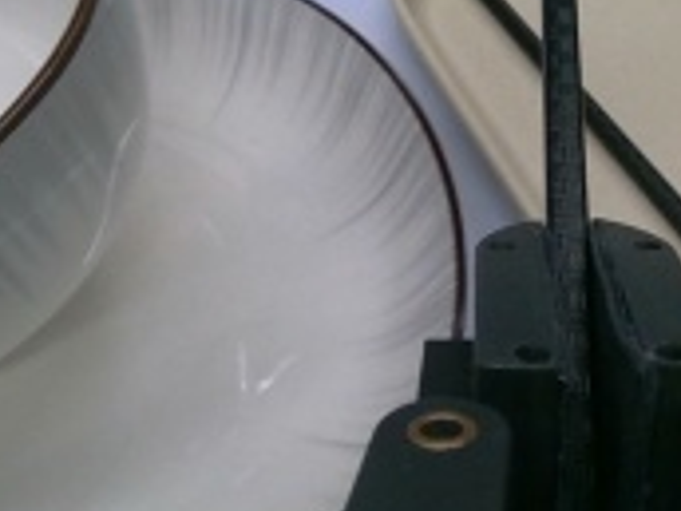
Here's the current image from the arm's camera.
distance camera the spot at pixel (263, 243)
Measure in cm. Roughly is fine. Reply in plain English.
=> Somewhere near 19 cm.
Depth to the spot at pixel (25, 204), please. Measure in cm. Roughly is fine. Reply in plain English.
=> The camera is 13 cm from the spot at pixel (25, 204).
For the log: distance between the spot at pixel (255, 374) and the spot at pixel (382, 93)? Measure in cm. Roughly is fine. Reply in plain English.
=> approx 6 cm
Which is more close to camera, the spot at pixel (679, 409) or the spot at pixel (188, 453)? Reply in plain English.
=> The spot at pixel (679, 409) is nearer the lens.
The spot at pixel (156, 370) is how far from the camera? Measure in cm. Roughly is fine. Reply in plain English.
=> Estimated at 17 cm.
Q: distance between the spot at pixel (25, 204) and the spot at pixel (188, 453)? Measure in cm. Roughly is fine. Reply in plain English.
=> approx 6 cm
